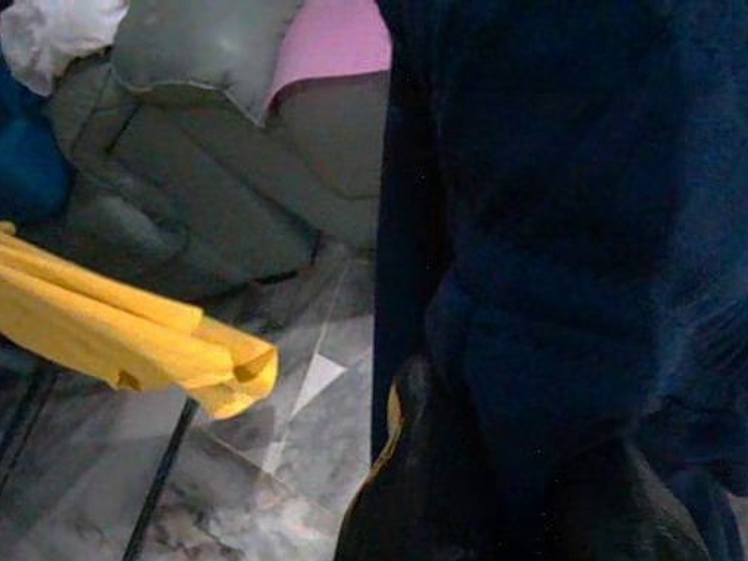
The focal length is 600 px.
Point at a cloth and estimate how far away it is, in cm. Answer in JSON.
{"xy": [141, 341], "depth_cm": 72.9}
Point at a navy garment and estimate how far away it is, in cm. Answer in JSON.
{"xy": [591, 153], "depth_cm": 6.2}
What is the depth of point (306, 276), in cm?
127.9
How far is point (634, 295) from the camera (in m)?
0.061
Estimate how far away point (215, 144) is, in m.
0.914
